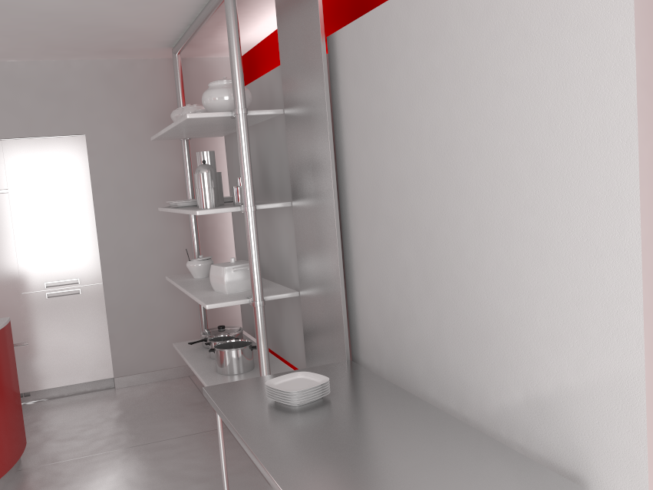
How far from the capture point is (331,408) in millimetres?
2572

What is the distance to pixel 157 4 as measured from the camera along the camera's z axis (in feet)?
12.6

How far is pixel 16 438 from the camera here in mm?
3843

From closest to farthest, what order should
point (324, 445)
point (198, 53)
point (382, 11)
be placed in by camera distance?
point (324, 445) < point (382, 11) < point (198, 53)

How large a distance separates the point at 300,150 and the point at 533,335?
1817 mm

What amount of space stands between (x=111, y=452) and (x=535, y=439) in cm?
289

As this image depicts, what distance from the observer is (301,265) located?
3674mm

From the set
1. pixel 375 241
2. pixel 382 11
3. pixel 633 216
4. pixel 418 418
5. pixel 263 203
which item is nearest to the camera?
pixel 633 216

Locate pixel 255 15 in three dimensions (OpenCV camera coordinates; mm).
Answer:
(-452, -1448, 4311)

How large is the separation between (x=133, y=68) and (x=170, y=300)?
1876mm

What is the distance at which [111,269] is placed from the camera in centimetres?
538

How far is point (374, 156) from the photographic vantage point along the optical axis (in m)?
2.86

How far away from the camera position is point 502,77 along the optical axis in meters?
2.02

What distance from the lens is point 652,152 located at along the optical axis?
160 centimetres

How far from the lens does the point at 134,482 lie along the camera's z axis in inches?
144

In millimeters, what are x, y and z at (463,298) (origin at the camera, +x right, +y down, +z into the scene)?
(469, 184, 2351)

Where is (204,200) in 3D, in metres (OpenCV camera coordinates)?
(-0.69, -0.25, 3.82)

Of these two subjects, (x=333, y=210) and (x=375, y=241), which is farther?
(x=333, y=210)

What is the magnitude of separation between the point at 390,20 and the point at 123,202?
339 cm

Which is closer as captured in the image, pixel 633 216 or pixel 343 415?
pixel 633 216

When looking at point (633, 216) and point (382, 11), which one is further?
point (382, 11)

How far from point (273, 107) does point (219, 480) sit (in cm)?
213

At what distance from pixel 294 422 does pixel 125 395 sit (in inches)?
126
